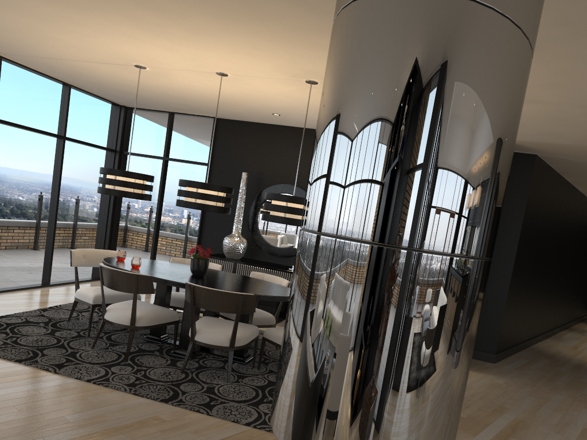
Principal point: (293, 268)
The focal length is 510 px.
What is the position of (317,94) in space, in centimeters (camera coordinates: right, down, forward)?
(24, -175, 507)

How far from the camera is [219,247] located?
759 centimetres

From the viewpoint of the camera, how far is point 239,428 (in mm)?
3517

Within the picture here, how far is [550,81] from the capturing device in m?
3.61

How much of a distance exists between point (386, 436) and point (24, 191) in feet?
20.9

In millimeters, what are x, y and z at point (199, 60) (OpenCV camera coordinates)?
(-838, -1860, 4522)

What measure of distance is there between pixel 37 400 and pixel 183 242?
4488mm

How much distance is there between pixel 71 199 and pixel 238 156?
8.00ft

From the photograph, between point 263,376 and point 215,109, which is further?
point 215,109

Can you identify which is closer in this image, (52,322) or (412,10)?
(412,10)

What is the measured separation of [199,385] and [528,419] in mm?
3011

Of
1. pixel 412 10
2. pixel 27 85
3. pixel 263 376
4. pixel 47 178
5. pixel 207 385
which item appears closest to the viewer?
pixel 412 10

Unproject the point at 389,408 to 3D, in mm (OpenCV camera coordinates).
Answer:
(242, 352, 1273)

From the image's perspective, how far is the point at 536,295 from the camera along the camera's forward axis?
793 cm

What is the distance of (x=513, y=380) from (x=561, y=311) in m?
4.94

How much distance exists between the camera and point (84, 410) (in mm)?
3410

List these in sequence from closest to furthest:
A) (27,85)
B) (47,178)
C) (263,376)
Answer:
(263,376) → (27,85) → (47,178)

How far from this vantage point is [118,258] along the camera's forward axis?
5.17 m

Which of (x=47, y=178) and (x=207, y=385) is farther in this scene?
(x=47, y=178)

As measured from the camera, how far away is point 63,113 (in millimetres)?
6710

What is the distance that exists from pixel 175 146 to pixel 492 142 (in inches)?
273

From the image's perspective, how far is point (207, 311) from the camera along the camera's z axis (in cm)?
527

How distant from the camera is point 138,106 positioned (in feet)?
24.9
